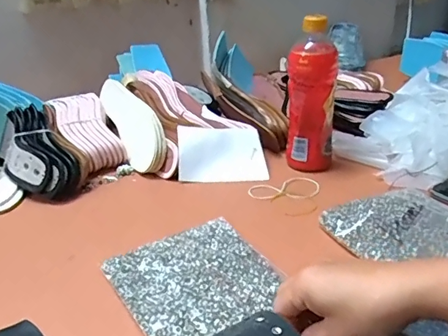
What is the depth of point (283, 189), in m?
0.61
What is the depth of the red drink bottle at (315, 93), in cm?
62.6
